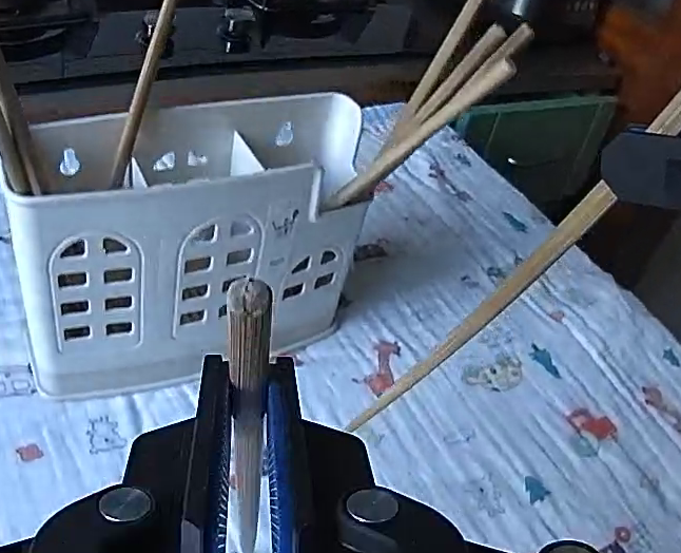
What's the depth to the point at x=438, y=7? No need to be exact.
Approximately 106 centimetres.
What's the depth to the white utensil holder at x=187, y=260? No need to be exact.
Approximately 31 centimetres.
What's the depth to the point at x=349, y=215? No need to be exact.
Approximately 36 centimetres.
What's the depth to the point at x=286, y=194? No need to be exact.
Approximately 31 centimetres.
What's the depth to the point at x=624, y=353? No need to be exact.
Approximately 47 centimetres.
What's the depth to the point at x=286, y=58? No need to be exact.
Approximately 78 centimetres.
